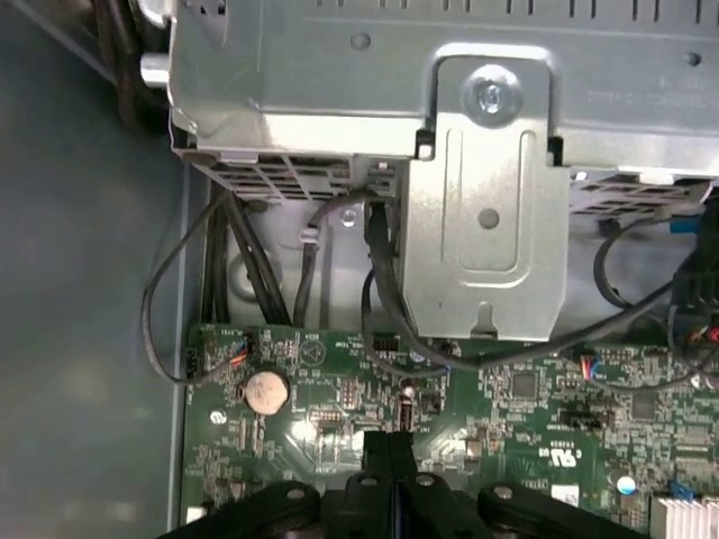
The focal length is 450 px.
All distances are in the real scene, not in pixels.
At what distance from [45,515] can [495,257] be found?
146 mm

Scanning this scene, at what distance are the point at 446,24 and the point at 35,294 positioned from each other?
137 mm

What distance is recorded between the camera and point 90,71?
13.1 centimetres

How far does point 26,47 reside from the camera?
0.350 feet

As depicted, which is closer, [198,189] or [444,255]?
[444,255]

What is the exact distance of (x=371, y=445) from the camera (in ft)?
0.446

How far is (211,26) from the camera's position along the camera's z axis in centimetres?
13.1

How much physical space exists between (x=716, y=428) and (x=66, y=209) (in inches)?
11.20

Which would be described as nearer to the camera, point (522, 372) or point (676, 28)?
point (676, 28)

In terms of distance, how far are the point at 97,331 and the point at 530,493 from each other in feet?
0.444

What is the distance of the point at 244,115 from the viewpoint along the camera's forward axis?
13.4 centimetres

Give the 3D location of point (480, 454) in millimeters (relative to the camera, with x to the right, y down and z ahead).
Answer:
(59, 86, 212)

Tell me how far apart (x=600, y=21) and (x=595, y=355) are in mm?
135

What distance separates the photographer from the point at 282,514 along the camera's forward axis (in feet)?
0.319

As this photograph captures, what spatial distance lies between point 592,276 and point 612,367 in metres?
0.046

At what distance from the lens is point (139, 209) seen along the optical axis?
0.168 metres

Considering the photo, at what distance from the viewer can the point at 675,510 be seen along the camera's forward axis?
0.669ft

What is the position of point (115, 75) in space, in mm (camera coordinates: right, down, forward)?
(-72, -60, 132)

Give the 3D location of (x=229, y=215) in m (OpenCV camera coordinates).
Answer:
(-0.063, -0.029, 0.219)

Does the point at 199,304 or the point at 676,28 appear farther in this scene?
the point at 199,304

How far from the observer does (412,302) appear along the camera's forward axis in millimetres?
132
